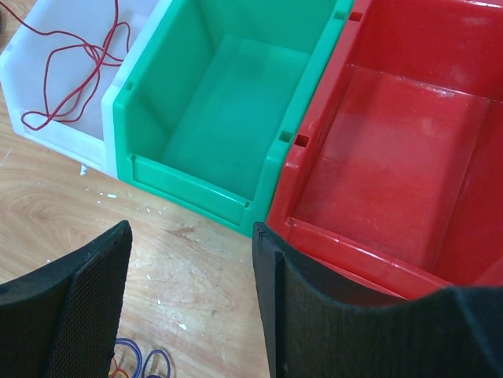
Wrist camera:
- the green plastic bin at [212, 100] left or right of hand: Right.
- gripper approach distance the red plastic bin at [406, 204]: 64 millimetres.
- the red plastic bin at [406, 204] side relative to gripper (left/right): Right.
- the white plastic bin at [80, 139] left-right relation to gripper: Left.
